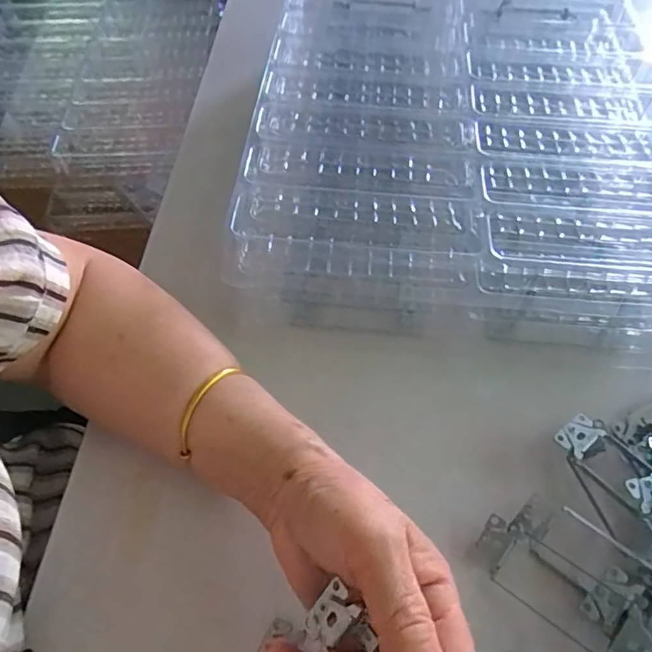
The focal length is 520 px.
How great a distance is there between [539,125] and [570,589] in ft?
1.21

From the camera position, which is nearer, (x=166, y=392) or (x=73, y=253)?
(x=166, y=392)

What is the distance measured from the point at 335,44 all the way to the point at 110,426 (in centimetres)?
41.6

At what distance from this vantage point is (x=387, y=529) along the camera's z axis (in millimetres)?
214

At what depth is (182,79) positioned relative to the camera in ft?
2.51

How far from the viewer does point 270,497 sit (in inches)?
10.75

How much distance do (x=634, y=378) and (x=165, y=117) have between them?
62.2 cm

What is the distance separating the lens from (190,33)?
0.87 metres

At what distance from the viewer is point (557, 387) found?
37.6 centimetres

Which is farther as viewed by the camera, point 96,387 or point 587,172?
point 587,172

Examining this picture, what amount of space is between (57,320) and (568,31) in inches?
20.96

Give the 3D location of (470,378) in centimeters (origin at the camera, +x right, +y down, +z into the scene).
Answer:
(11.0, 4.1, 38.5)

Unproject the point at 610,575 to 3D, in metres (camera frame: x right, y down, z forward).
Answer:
(0.165, 0.145, 0.281)

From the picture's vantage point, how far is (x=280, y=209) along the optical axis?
39.6cm

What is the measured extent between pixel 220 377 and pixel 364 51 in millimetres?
395

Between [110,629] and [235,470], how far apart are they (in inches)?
4.59

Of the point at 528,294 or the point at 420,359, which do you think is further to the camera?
the point at 420,359

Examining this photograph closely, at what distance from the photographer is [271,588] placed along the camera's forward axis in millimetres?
295

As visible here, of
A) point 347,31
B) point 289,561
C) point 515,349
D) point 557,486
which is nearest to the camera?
point 289,561

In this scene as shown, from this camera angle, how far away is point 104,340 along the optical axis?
328 millimetres

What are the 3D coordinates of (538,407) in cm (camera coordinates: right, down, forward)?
(15.6, 6.1, 36.9)

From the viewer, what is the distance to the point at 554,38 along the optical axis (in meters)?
0.53

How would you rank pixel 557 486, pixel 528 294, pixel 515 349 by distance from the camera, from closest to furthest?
pixel 557 486 → pixel 528 294 → pixel 515 349
